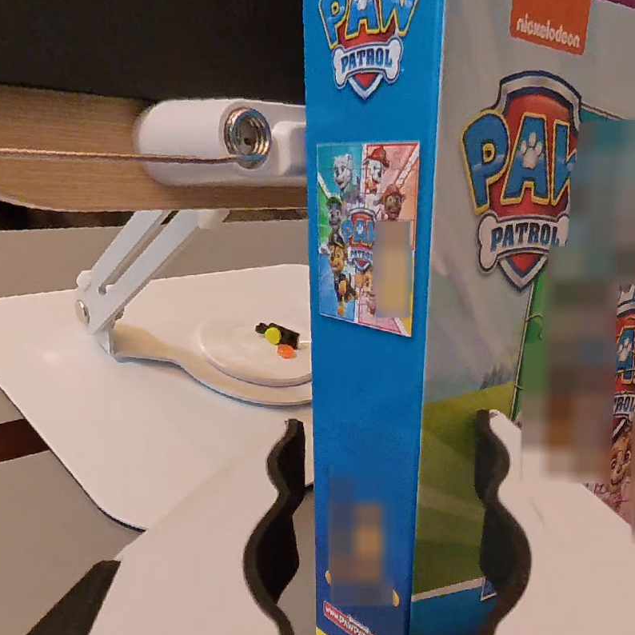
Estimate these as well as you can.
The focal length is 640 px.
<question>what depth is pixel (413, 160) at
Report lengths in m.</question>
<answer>0.129 meters</answer>
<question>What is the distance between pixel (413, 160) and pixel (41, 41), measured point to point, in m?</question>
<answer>0.072 meters</answer>
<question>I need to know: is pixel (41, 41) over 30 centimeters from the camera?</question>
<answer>No</answer>
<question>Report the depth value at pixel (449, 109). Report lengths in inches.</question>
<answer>5.0 inches</answer>
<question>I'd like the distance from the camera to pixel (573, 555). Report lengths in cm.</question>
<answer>8.5 centimeters</answer>
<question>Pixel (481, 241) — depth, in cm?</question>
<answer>13.8 centimeters</answer>
